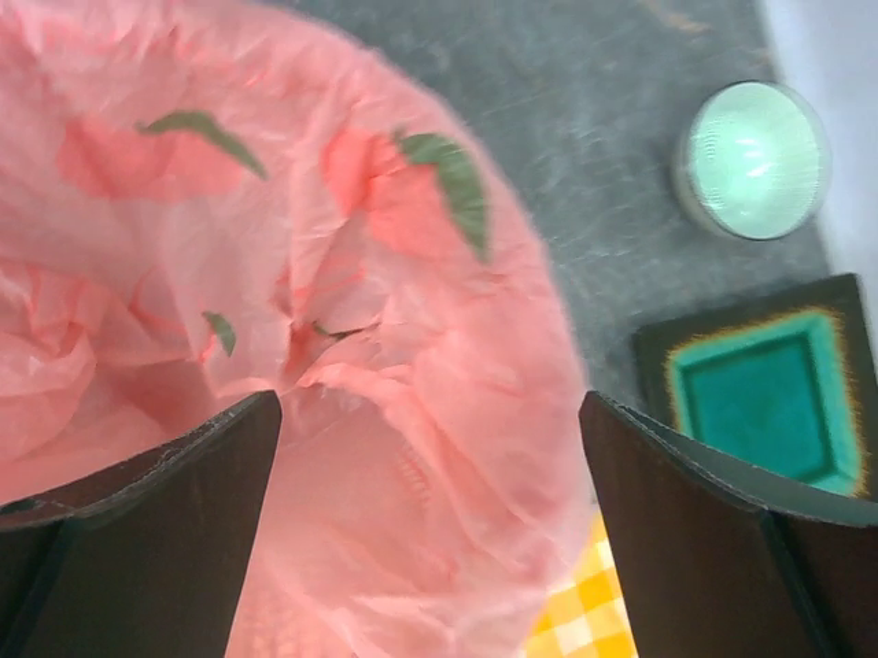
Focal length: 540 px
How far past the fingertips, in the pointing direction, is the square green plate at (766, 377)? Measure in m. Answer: About 0.166 meters
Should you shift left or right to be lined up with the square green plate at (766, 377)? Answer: Right
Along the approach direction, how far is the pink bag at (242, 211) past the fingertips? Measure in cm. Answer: About 11.4 centimeters
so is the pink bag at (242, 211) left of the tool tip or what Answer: Yes
